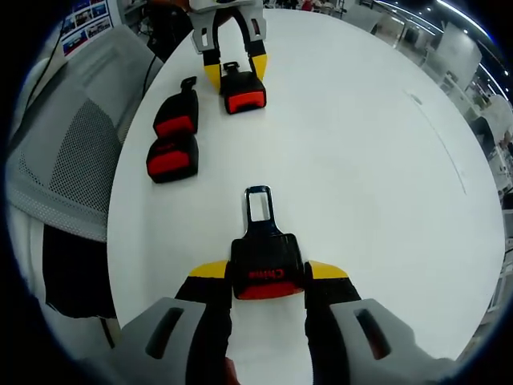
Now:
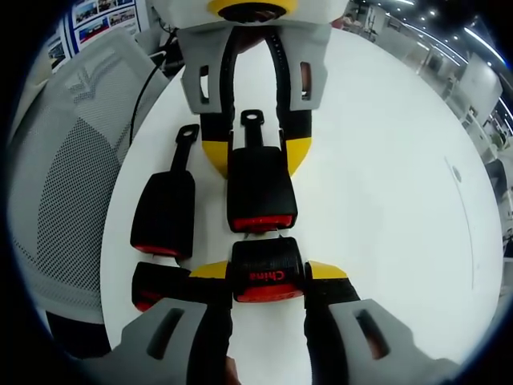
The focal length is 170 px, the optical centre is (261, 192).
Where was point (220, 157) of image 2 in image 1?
[216, 77]
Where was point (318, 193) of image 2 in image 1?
[280, 96]
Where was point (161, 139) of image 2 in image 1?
[166, 91]
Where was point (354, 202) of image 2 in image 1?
[308, 100]
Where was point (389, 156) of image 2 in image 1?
[336, 79]
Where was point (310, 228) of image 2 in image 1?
[276, 111]
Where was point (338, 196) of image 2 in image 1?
[295, 97]
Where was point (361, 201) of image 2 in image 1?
[314, 100]
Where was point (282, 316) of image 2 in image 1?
[266, 161]
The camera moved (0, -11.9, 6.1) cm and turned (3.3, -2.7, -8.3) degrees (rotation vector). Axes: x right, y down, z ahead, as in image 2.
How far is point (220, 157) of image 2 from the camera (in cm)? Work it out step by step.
In image 1: (216, 77)
Lens distortion: too large to triangulate
Depth by eye ≈ 12.5 cm
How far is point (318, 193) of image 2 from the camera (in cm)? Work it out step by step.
In image 1: (280, 96)
Lens distortion: too large to triangulate
Depth by eye ≈ 16.0 cm
